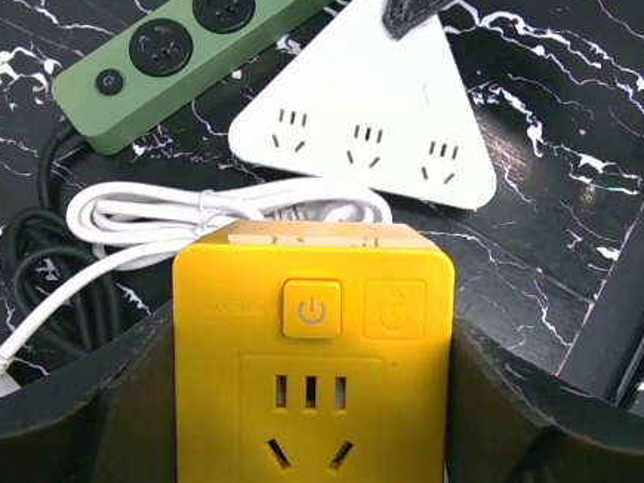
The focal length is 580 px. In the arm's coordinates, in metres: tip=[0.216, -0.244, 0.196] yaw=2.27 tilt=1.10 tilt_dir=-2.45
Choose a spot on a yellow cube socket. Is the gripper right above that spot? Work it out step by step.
Yellow cube socket: pixel (314, 323)
Spot straight below the gripper: (317, 321)
Error right in the image ≈ 0.000 m
Error up in the image ≈ -0.004 m
Image right, in the arm's axes = (cos(yaw), sin(yaw)) = (cos(2.27), sin(2.27)) = (-0.644, 0.765)
Image up, in the arm's axes = (-sin(yaw), cos(yaw)) = (-0.765, -0.644)
Move = error right · image right + error up · image up = 0.000 · (-0.644, 0.765) + (-0.004) · (-0.765, -0.644) = (0.003, 0.003) m
Target = tip + move = (0.216, -0.244) + (0.003, 0.003) = (0.219, -0.241) m
Distance to move = √(0.003² + 0.003²) = 0.004 m
Lined up (within 0.02 m)? 0.004 < 0.02, so yes
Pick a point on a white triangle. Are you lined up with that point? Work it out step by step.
White triangle: pixel (370, 108)
Spot straight below the gripper: (317, 321)
Error right in the image ≈ 0.028 m
Error up in the image ≈ 0.128 m
Image right, in the arm's axes = (cos(yaw), sin(yaw)) = (cos(2.27), sin(2.27)) = (-0.644, 0.765)
Image up, in the arm's axes = (-sin(yaw), cos(yaw)) = (-0.765, -0.644)
Move = error right · image right + error up · image up = 0.028 · (-0.644, 0.765) + 0.128 · (-0.765, -0.644) = (-0.116, -0.061) m
Target = tip + move = (0.216, -0.244) + (-0.116, -0.061) = (0.100, -0.305) m
Distance to move = √((-0.116)² + (-0.061)²) = 0.131 m
Lined up (within 0.02 m)? 0.131 ≥ 0.02, so no
